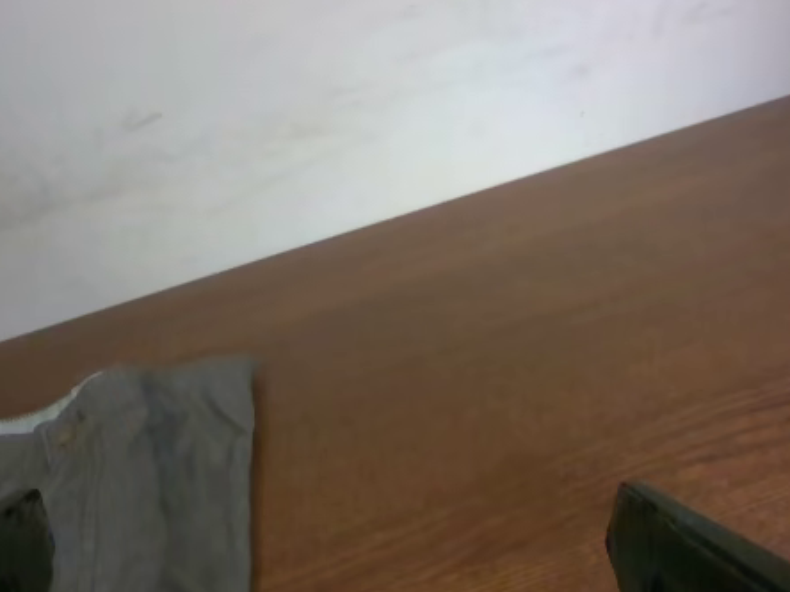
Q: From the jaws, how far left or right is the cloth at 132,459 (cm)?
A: 11.0 cm to the left, approximately.
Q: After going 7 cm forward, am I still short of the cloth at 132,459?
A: Yes
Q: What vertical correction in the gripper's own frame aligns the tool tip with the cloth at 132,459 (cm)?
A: Shift 13.8 cm down.
